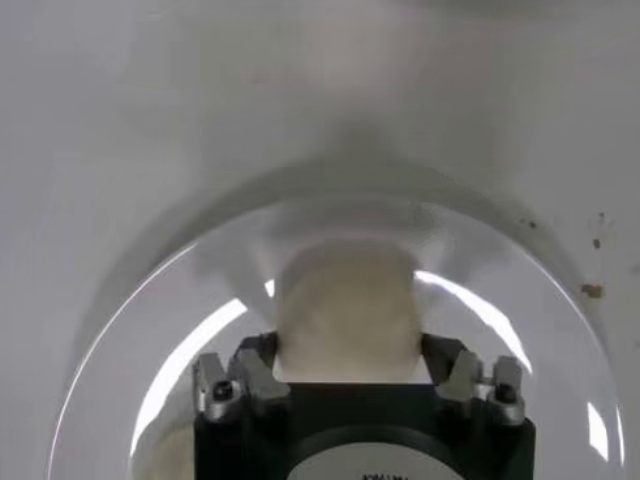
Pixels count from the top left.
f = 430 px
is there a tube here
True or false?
false
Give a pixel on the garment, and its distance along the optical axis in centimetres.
I can't tell, because I don't see any garment.
